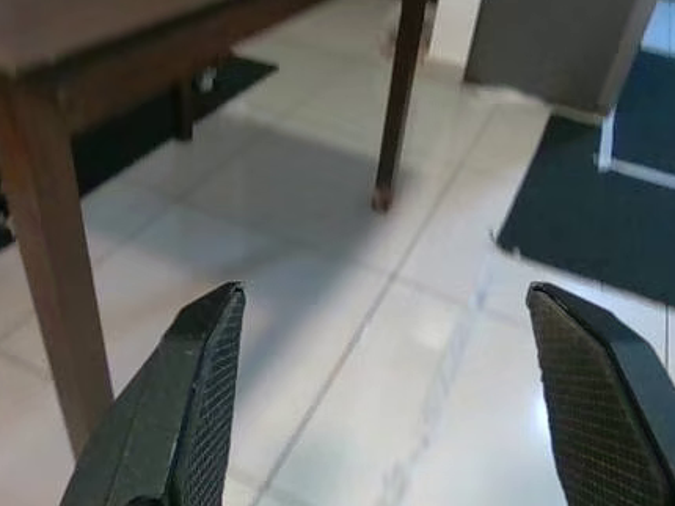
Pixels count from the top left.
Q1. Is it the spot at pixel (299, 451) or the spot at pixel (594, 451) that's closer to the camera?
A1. the spot at pixel (594, 451)

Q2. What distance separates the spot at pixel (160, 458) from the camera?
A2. 7.2 cm

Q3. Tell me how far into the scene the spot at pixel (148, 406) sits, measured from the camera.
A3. 7.8 cm

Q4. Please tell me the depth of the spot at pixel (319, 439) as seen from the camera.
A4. 101.9 cm

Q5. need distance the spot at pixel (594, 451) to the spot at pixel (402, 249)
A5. 135.1 cm

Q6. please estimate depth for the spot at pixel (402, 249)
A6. 143.3 cm

